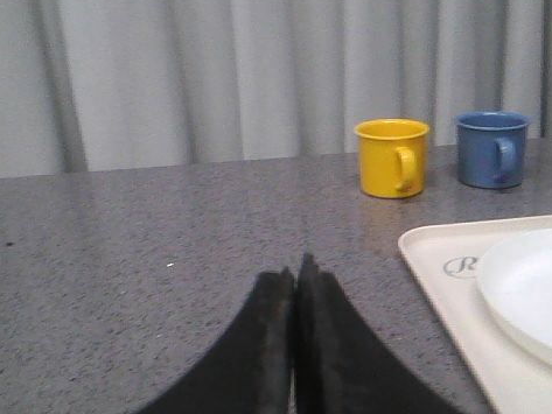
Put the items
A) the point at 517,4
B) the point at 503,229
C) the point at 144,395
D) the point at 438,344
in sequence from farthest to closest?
the point at 517,4
the point at 503,229
the point at 438,344
the point at 144,395

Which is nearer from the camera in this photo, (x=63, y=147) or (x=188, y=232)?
(x=188, y=232)

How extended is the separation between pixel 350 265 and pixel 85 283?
0.210m

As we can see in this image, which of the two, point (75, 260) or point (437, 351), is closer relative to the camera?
point (437, 351)

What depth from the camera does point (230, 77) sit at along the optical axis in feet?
2.406

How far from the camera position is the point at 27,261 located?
0.509 m

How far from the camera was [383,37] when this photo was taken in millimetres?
715

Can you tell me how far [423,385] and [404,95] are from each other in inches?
28.23

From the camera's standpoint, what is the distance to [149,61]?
2.314 feet

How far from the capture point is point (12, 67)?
0.696 m

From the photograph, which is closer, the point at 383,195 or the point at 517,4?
the point at 383,195

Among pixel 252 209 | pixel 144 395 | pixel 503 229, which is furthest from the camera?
pixel 252 209

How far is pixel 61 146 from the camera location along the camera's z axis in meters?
0.755

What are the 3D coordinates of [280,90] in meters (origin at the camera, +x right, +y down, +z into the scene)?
(0.006, -0.149, 0.726)

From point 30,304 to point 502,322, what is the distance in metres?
0.333

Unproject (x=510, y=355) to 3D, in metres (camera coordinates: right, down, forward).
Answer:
(0.139, 0.088, 0.340)

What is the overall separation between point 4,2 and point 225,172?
31.9 cm

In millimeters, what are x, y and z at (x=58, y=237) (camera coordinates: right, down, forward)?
(-206, 28, 557)

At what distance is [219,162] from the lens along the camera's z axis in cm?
75.9

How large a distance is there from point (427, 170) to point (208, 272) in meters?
0.325

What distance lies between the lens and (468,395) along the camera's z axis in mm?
314

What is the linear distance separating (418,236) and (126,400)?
10.56 inches

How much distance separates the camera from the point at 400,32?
726mm
